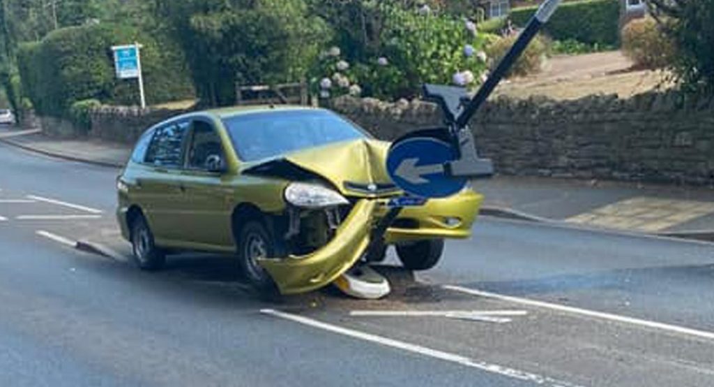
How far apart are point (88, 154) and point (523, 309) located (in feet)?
99.1

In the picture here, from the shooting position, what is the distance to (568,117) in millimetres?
18531

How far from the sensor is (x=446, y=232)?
972cm

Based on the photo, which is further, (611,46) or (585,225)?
(611,46)

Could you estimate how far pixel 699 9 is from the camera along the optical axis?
1541cm

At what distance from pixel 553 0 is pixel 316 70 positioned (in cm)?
1811

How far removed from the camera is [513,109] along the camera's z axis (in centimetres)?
1966

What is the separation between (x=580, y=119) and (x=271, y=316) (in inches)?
396

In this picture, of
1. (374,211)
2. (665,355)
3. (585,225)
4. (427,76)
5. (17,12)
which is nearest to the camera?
(665,355)

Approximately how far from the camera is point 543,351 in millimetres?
7684

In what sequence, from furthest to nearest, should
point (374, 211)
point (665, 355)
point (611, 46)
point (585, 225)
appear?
1. point (611, 46)
2. point (585, 225)
3. point (374, 211)
4. point (665, 355)

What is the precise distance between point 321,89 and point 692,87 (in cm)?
1152

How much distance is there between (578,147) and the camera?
723 inches

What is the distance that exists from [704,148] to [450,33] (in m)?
10.7

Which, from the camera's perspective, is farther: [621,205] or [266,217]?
[621,205]

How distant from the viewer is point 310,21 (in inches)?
1148

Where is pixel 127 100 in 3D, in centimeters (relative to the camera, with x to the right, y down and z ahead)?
(-956, -389, 4884)

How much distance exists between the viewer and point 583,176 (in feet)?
60.0

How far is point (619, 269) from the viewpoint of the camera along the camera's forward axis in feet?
36.4

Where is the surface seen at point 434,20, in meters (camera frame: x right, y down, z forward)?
(1.73, -3.85, 26.08)

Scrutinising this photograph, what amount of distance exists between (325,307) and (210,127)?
2309mm

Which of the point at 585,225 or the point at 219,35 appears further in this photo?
the point at 219,35

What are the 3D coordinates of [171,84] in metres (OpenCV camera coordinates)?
(-7.70, -4.51, 48.66)
